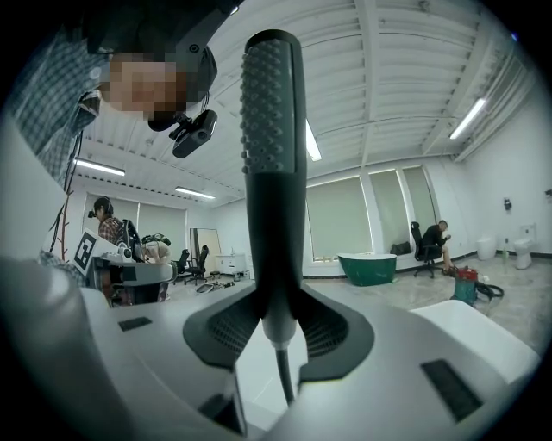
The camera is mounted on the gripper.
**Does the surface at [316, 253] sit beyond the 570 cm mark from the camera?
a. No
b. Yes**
a

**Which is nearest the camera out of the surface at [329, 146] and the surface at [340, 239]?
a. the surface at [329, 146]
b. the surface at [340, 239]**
a

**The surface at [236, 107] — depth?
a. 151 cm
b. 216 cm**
a

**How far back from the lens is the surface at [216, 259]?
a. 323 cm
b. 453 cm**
b

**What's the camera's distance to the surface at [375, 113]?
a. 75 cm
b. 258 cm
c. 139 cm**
c

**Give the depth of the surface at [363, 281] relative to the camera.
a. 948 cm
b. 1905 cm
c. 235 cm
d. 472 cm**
c

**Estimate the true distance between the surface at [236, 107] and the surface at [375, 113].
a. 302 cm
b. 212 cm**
b

